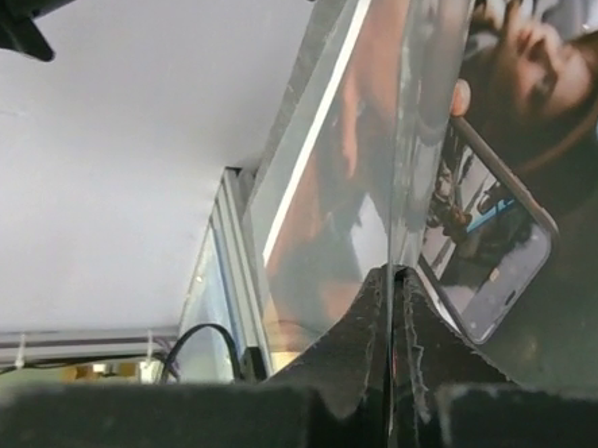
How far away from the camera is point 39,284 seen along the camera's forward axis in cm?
71.8

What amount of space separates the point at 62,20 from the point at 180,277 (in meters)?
0.345

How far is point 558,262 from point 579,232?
15 mm

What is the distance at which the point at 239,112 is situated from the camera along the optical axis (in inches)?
23.78

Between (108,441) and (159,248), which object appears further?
(159,248)

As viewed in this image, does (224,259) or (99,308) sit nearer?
(224,259)

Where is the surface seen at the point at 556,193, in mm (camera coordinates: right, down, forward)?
(92, -11, 197)

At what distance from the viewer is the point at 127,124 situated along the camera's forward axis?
0.591m

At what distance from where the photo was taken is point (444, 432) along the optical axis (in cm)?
3.2

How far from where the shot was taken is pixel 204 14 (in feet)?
1.713

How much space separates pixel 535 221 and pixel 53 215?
0.557 metres

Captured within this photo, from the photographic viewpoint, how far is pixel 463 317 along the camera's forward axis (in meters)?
0.244

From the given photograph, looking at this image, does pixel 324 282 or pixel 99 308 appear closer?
pixel 324 282

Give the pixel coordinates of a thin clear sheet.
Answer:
(397, 91)

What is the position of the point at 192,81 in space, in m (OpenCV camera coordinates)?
(-0.097, -0.134, 0.569)

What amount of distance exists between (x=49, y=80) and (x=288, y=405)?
56.7 cm

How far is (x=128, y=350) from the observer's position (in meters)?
0.794

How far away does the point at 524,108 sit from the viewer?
215 mm
